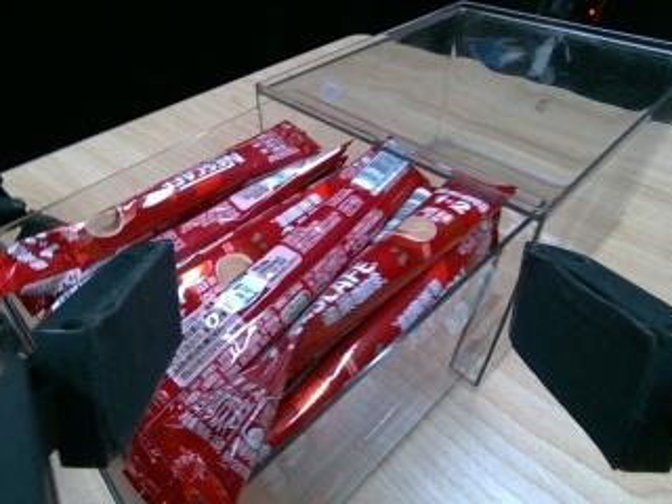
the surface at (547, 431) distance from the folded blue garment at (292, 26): No folded blue garment in this image
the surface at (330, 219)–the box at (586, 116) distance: 236 millimetres
